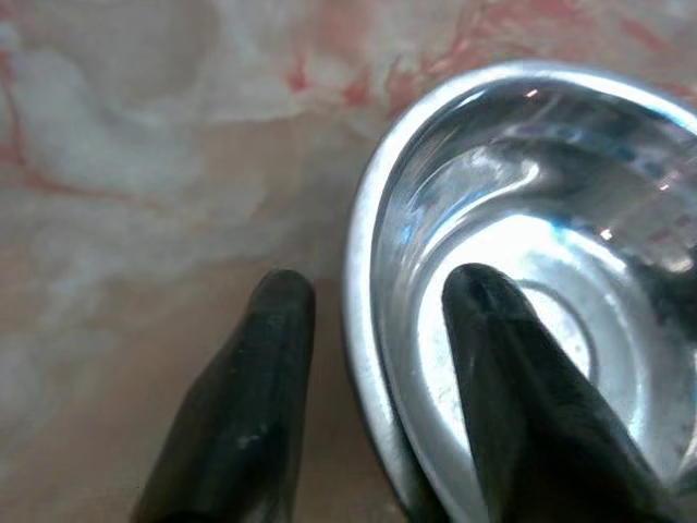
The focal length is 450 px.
[INFO] the spot at pixel [97, 132] to the spot at pixel [665, 131] dist (mm): 178
[INFO] depth to the spot at pixel [383, 106] (mm): 168
[INFO] distance the spot at pixel [292, 233] to the spot at pixel [319, 41] (mm): 88
[INFO] depth of the spot at pixel [292, 233] (mm): 138
[INFO] sensor-to-spot at pixel [453, 345] distance (mm): 91
